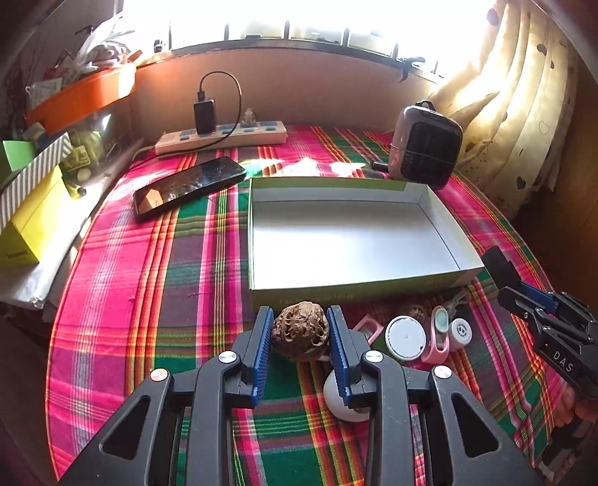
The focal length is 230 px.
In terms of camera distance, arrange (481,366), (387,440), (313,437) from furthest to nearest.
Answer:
(481,366) → (313,437) → (387,440)

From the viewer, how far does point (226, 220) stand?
24.7cm

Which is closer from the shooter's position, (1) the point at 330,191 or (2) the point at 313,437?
(2) the point at 313,437

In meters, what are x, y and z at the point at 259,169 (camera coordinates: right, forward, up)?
(-0.059, 0.322, 0.125)

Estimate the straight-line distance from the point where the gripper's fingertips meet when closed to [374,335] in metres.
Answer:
0.065

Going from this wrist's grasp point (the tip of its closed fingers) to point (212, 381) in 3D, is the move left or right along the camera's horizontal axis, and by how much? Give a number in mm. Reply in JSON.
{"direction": "left", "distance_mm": 28}

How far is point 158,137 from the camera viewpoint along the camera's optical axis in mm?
456

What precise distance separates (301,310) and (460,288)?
0.688ft

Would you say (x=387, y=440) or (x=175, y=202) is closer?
(x=387, y=440)

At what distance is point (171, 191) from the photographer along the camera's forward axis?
0.857ft

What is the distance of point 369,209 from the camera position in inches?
10.98

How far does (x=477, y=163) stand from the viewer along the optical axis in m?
0.568

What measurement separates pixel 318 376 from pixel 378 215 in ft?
0.664

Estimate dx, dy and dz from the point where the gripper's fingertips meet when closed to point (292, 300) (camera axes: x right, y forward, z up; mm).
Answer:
(-4, 38, 1)

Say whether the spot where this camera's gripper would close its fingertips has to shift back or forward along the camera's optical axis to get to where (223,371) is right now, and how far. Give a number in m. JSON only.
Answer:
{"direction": "back", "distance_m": 0.062}

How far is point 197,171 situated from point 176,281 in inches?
7.24

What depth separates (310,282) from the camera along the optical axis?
20.3 centimetres

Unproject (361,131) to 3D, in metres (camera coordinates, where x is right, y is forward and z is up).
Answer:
(0.162, 0.517, 0.316)

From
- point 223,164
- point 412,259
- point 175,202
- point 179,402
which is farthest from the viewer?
point 223,164

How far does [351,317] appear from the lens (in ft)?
0.606

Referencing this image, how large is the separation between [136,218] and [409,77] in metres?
0.673

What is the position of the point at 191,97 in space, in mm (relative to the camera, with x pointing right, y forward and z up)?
(-255, 411, 371)

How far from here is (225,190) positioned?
0.940ft

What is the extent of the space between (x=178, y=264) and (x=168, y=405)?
0.174m

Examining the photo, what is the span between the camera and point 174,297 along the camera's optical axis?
18.1 centimetres

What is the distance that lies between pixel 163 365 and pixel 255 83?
559mm

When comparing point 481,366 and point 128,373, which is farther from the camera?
point 481,366
